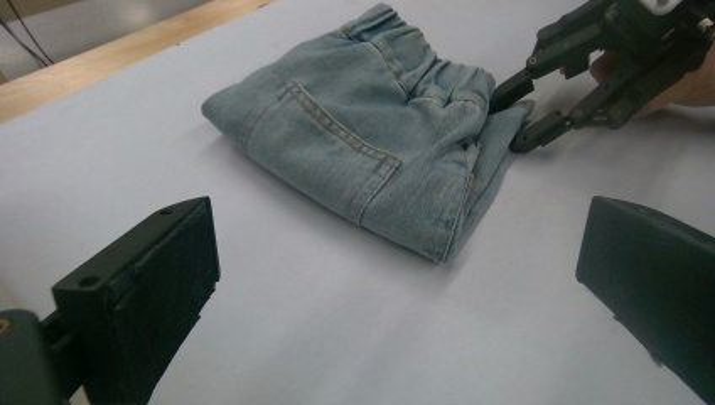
Determine whether the wooden strip near column 68, row 76 or the denim near column 358, row 117 is closer to the camera.
Answer:
Looks like the denim.
Edge to edge, how wide is the stitched pocket near column 294, row 137, in mm? A rough figure will do.
Answer:
47 millimetres
